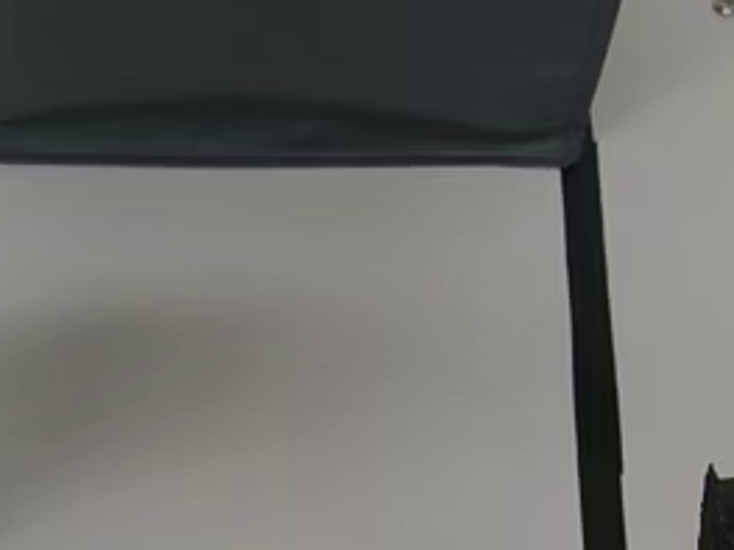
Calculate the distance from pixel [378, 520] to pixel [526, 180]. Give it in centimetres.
18.9 cm
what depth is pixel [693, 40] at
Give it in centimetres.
59.3 cm
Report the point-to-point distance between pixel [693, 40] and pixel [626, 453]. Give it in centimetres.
24.5 cm
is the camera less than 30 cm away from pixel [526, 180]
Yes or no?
No
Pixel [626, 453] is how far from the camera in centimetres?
46.4 cm
